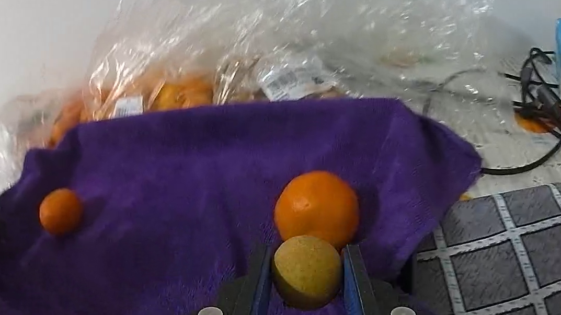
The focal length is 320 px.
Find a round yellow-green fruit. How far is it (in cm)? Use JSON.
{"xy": [307, 272], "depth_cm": 10.4}
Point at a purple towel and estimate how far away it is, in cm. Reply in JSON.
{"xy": [195, 161], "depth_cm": 24.7}
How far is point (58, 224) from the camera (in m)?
0.20
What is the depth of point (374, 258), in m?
0.14
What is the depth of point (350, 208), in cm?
15.1
